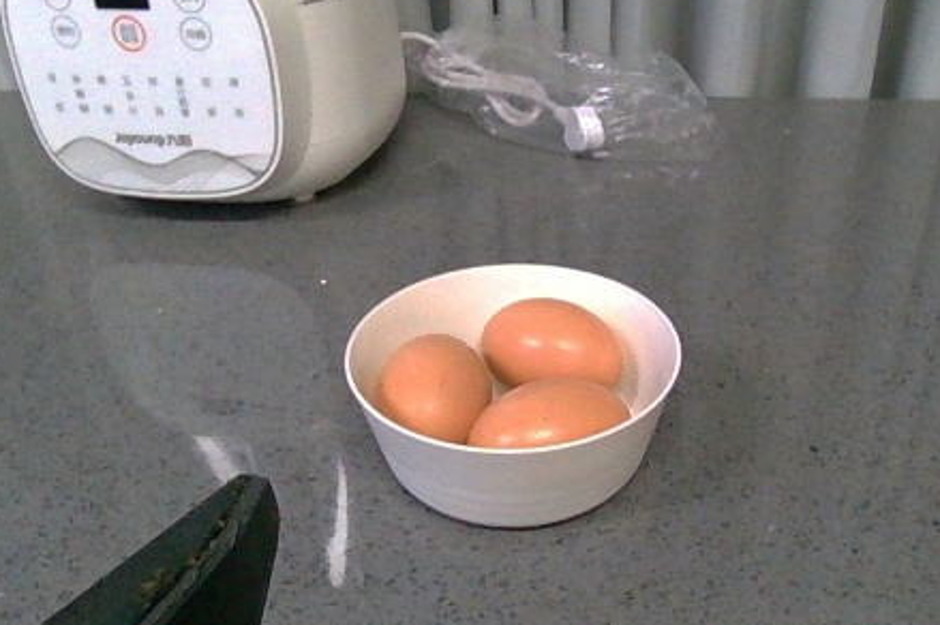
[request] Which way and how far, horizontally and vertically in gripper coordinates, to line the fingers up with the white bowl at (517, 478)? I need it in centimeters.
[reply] left 1.5, down 10.8
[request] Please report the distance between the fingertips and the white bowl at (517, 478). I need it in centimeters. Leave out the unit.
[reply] 16.7
